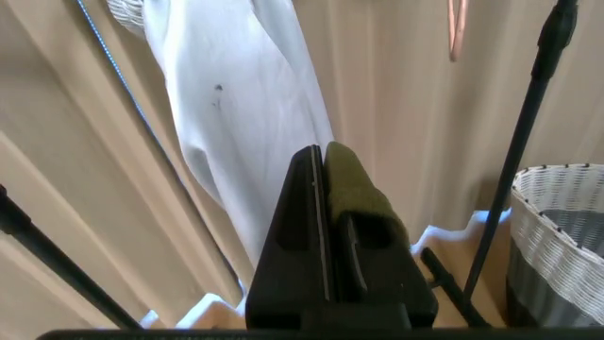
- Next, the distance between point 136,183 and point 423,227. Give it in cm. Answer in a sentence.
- Point 136,183 and point 423,227 sit about 80.0 cm from each other.
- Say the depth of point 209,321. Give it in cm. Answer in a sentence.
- The camera is separated from point 209,321 by 95.7 cm.
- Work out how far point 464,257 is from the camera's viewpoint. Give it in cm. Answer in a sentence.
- Relative to the camera, point 464,257 sits at a depth of 94.4 cm.
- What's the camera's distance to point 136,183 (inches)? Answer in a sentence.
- In this image, the depth of point 136,183 is roughly 26.1 in.
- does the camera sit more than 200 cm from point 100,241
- no
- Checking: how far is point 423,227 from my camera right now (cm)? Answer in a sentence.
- The estimated depth of point 423,227 from the camera is 94.7 cm.
